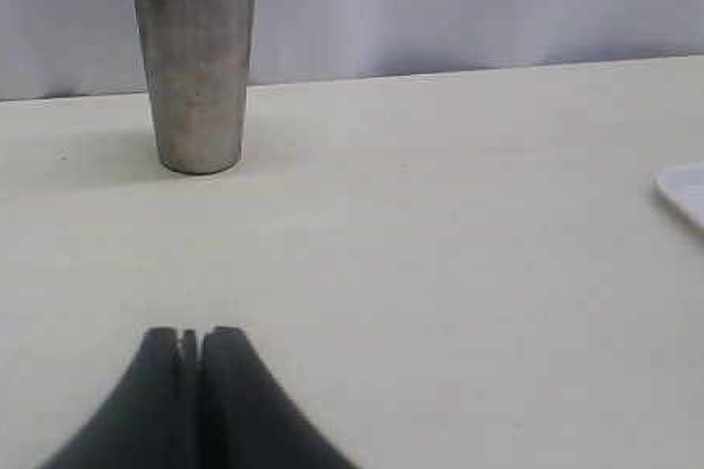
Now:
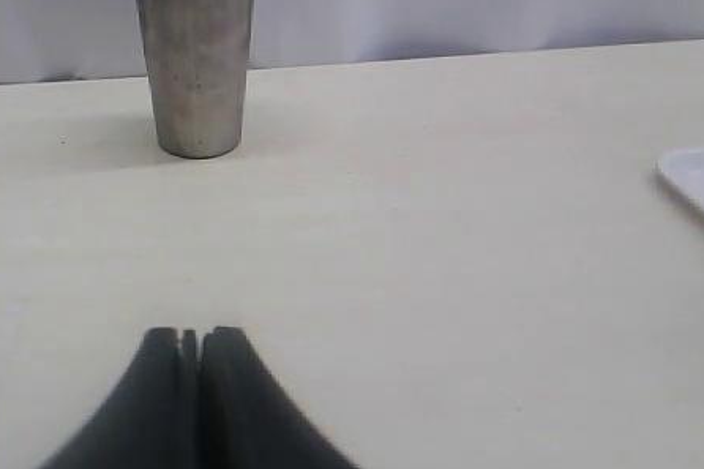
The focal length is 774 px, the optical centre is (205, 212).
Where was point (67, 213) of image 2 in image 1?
[67, 230]
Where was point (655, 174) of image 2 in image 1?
[654, 190]
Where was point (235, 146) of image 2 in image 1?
[236, 161]
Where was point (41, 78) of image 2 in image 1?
[42, 94]
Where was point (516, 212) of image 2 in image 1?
[516, 228]
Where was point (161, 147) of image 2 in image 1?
[162, 163]
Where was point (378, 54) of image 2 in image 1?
[378, 69]
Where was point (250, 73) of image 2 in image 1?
[250, 89]
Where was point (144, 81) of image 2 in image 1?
[145, 97]
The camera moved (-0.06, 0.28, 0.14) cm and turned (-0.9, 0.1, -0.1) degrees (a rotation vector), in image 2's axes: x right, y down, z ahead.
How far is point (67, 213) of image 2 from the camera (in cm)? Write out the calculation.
In image 1: (67, 230)
Lens distortion: small
Corrected for the turn = (67, 230) rotated by (0.9, -0.1, 0.1) degrees = (66, 218)
Disparity in y = 218 - 213 = 5 px, too small to triangulate
Estimated depth ≈ 49.4 cm
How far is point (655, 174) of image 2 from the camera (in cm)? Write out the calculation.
In image 1: (654, 190)
Lens distortion: small
Corrected for the turn = (654, 190) rotated by (0.9, -0.1, 0.1) degrees = (652, 179)
Disparity in y = 179 - 174 = 5 px, too small to triangulate
Estimated depth ≈ 51.1 cm
